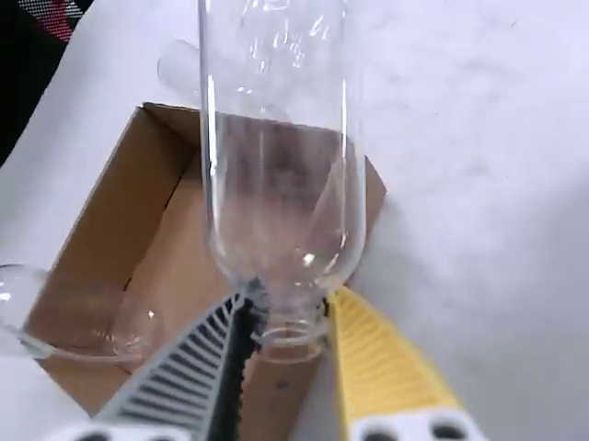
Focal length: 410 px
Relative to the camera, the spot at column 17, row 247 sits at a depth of 35 centimetres.
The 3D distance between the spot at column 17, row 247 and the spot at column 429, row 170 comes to 34 centimetres.
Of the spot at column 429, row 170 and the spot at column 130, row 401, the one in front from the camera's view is the spot at column 130, row 401.
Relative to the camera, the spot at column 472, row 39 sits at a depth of 23 centimetres.
